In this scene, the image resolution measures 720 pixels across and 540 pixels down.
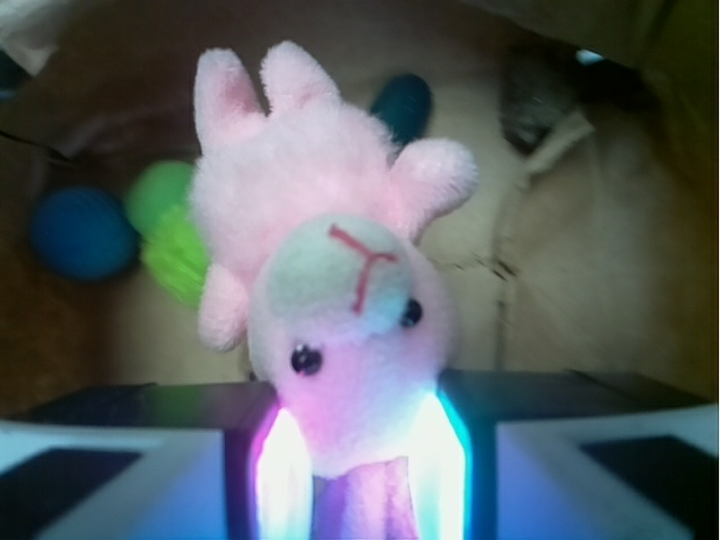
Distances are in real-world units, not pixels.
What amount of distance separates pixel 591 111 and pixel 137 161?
20.8 cm

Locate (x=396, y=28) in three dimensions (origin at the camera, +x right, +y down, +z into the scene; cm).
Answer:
(2.2, -9.8, 14.3)

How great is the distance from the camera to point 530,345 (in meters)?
0.16

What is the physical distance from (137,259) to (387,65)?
14.0cm

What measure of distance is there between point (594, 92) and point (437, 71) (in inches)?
2.88

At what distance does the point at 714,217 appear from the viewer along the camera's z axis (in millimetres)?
143

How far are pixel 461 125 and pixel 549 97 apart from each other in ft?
0.14

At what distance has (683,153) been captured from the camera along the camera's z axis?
0.14 meters

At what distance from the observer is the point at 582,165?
0.520 ft

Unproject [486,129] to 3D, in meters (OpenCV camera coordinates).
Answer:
(0.064, -0.065, 0.162)

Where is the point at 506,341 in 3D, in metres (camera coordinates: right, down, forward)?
(0.071, 0.029, 0.159)

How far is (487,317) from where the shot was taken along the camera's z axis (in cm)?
16.0

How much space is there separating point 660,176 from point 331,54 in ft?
0.49

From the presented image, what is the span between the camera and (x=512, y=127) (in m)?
0.16

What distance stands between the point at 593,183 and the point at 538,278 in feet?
0.16

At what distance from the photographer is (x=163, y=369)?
0.16 metres

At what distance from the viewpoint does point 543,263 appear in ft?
0.52

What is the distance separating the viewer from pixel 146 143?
6.63 inches
